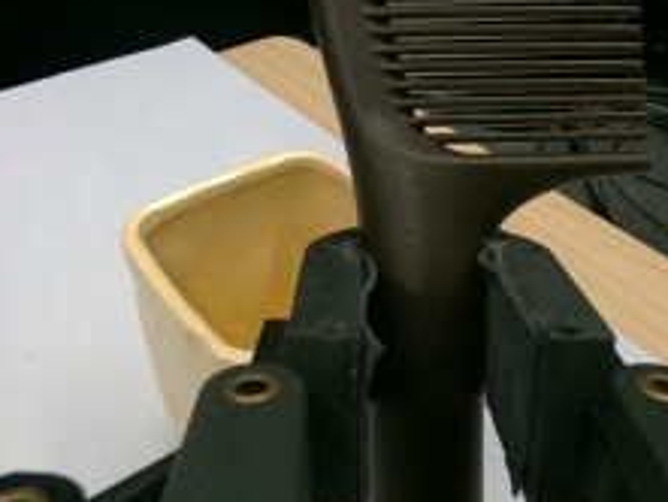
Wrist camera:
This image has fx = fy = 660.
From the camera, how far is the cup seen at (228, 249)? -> Approximately 9.8 inches.
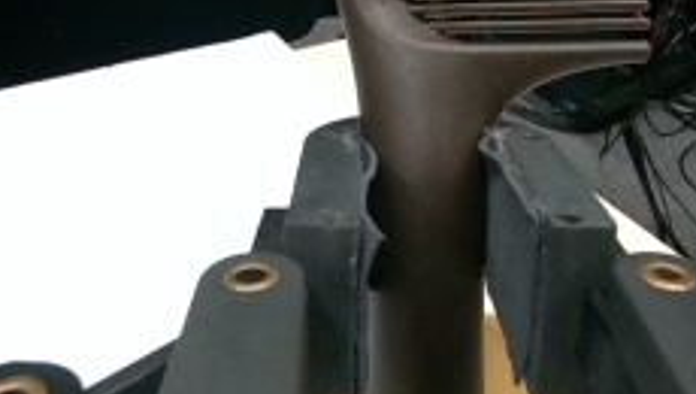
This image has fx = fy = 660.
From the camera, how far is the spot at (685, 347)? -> Approximately 2.3 inches.
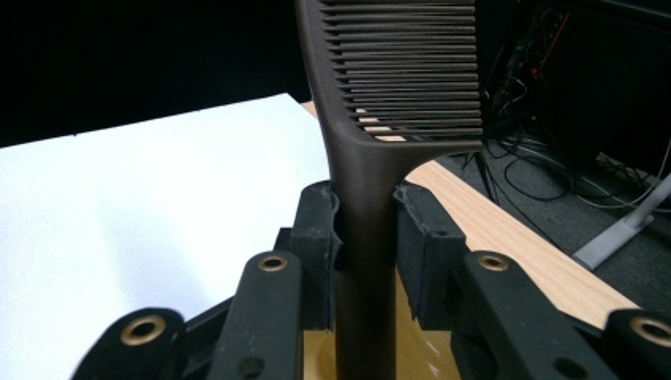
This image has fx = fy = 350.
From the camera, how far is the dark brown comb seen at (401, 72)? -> Approximately 3.8 inches.
